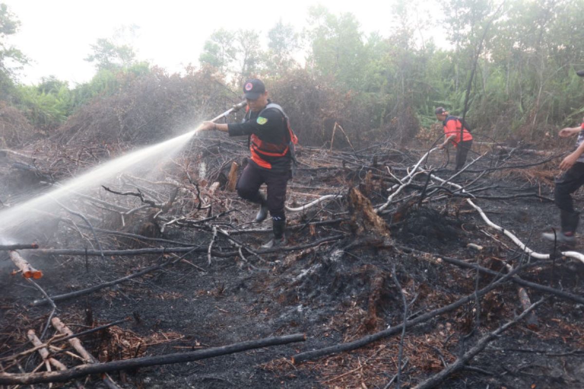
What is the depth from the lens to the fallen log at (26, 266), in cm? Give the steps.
Opposite edges: (8, 252), (40, 278)
True size parallel to the image plane ≈ 31.0 cm
Size in pixels = √((40 - 8)² + (278 - 252)²) = 41 px
Focal length ≈ 410 px
Distance = focal length · true size / size in pixels = 410 · 31.0 / 41 = 310.0 cm
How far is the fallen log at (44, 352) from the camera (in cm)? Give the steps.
Opposite edges: (28, 330), (62, 370)
True size parallel to the image plane ≈ 30.3 cm
Size in pixels = √((62 - 28)² + (370 - 330)²) = 52 px
Distance = focal length · true size / size in pixels = 410 · 30.3 / 52 = 238.9 cm
